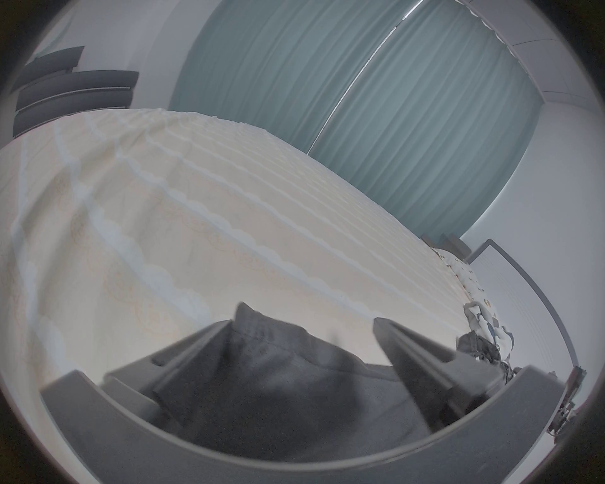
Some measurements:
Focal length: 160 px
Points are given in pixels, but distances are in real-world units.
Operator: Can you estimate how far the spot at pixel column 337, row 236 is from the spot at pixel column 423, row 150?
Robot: About 142.7 centimeters.
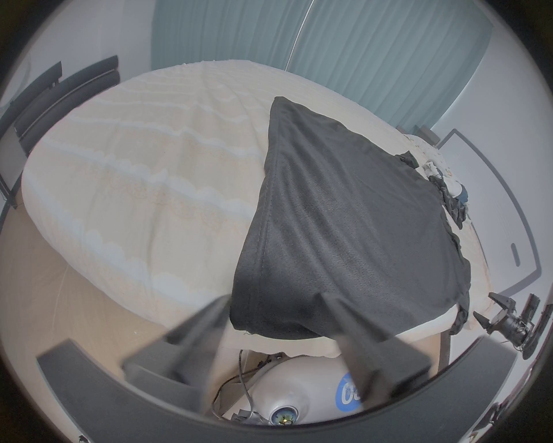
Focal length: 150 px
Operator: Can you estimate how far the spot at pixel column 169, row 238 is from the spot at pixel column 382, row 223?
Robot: About 23.2 centimeters.
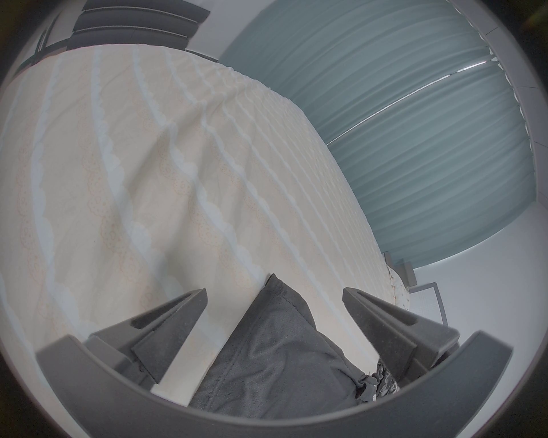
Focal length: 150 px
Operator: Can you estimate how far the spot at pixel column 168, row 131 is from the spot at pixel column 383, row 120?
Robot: About 149.6 centimeters.
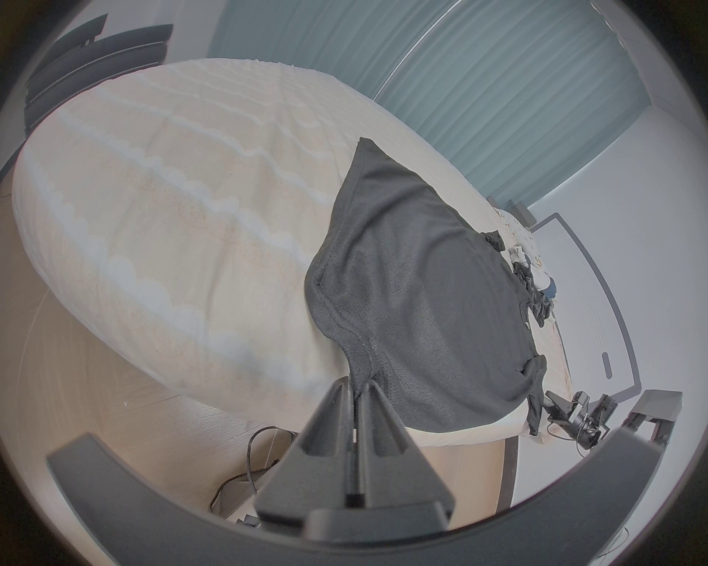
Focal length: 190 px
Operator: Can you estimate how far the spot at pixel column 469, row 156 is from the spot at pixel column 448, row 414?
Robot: About 188.2 centimeters.
